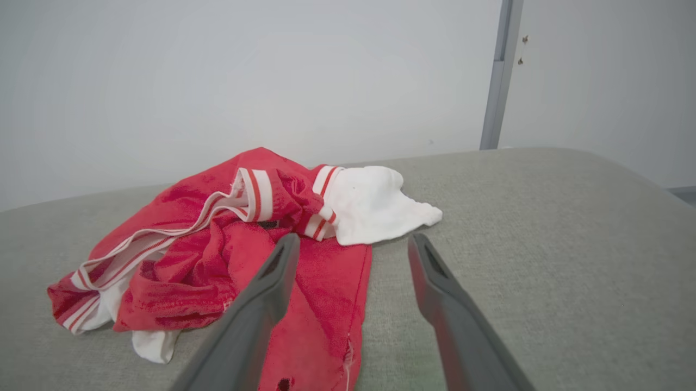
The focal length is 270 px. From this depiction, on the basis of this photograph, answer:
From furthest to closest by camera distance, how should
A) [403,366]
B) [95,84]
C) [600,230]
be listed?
[95,84], [600,230], [403,366]

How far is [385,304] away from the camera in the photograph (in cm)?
18.6

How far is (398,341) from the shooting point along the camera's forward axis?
0.540 ft

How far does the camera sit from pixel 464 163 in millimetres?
349

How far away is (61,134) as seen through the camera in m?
0.524

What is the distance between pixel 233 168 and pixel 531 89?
593mm

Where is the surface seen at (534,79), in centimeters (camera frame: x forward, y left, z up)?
(52.9, -38.0, 23.4)

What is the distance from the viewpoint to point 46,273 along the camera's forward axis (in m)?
0.268

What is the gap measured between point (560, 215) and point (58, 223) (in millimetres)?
629

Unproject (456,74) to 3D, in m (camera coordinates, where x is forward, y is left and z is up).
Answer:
(0.489, -0.203, 0.222)

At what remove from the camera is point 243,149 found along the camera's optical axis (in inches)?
21.70

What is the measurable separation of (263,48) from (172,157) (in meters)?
0.298

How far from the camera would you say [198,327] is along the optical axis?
7.28 inches

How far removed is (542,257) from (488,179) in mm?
125

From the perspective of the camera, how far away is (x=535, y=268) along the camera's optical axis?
0.637ft

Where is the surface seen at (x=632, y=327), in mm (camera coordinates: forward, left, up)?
(151, -173, -80)

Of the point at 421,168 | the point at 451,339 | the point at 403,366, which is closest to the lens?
the point at 451,339

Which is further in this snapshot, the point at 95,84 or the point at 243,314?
the point at 95,84

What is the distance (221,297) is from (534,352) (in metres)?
0.196

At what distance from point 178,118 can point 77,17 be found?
220mm

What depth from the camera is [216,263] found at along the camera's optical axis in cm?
19.1

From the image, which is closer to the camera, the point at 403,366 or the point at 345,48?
the point at 403,366
